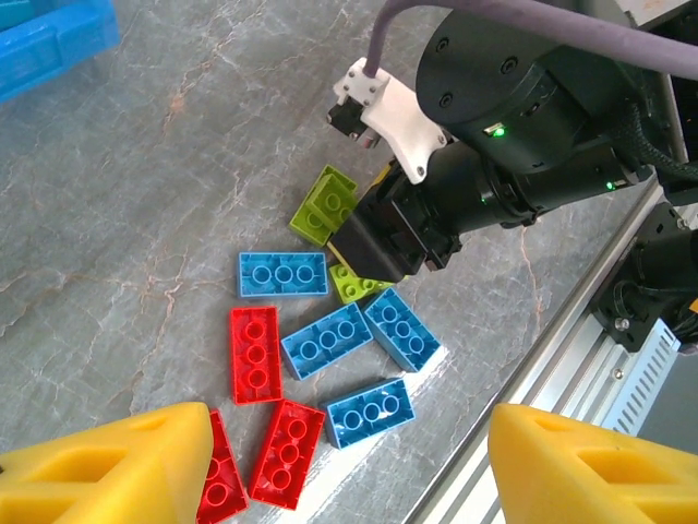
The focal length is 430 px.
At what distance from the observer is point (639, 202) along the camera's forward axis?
1.671ft

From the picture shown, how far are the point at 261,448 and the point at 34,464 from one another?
0.24 meters

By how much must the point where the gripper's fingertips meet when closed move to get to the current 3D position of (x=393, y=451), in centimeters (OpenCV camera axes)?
(3.7, 11.1, 23.7)

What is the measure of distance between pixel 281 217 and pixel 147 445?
0.28m

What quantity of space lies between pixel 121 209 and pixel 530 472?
0.31 m

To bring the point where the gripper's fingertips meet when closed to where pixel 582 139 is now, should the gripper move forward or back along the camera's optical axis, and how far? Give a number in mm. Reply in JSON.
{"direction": "forward", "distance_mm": 87}

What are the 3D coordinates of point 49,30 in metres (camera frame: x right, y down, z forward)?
(-0.181, -0.143, 0.261)

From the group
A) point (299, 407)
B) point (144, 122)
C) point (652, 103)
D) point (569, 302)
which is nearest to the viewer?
point (652, 103)

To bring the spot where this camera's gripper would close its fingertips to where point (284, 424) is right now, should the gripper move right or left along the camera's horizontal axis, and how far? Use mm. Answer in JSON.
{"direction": "left", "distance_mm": 41}

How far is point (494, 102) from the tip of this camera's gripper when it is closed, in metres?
0.12

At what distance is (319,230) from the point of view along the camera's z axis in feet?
1.12

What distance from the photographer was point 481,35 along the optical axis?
0.17 m

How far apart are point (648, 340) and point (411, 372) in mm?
300

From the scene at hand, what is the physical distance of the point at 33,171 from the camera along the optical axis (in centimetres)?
29.0

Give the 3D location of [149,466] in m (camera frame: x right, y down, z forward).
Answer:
(-0.030, 0.031, 0.066)

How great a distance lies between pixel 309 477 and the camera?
305mm

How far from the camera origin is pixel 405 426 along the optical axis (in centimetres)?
33.9

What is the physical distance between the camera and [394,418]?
1.043 feet

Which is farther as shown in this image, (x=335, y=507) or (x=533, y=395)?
(x=533, y=395)

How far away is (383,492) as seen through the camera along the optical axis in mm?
321

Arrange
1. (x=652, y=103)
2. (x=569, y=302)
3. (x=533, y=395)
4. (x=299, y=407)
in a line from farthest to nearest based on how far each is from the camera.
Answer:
(x=569, y=302)
(x=533, y=395)
(x=299, y=407)
(x=652, y=103)

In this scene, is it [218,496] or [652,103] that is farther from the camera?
[218,496]

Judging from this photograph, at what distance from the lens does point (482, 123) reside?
16.4 cm

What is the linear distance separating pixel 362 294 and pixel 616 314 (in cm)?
28.0

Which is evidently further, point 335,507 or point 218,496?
point 335,507

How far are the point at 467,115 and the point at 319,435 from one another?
22.6 centimetres

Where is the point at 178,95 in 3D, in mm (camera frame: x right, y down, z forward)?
(-132, -133, 339)
